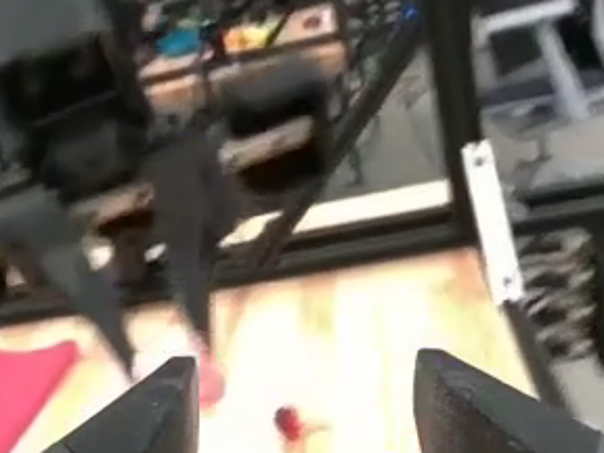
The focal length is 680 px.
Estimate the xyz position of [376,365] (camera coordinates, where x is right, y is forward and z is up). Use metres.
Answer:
(0.060, 0.558, -0.115)

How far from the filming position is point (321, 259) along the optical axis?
0.725m

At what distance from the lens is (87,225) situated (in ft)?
0.857

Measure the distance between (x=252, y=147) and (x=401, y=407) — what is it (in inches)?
11.64

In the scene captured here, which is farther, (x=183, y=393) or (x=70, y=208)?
(x=70, y=208)

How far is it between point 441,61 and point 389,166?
2289 mm

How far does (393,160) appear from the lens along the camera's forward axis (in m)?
2.954

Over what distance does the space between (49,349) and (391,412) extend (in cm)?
37.8

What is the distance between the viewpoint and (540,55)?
2171mm

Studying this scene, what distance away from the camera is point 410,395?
51.7cm

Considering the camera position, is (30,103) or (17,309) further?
(17,309)

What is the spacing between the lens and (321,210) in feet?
2.764

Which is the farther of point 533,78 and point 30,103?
point 533,78

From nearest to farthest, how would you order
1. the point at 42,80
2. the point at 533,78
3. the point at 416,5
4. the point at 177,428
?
the point at 177,428 < the point at 42,80 < the point at 416,5 < the point at 533,78

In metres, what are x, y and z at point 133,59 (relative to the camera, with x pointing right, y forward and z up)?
(-0.061, 0.243, 0.060)

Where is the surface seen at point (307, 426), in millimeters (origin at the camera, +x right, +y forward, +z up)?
(3, 506, -151)

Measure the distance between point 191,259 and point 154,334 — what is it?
0.460 m

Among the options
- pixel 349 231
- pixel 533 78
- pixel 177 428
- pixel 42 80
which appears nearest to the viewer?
pixel 177 428

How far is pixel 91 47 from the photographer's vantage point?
8.96 inches

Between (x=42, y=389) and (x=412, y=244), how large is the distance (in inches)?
15.53

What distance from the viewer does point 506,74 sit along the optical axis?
2227 mm

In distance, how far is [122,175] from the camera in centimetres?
26.7

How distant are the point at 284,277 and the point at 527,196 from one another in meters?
0.271
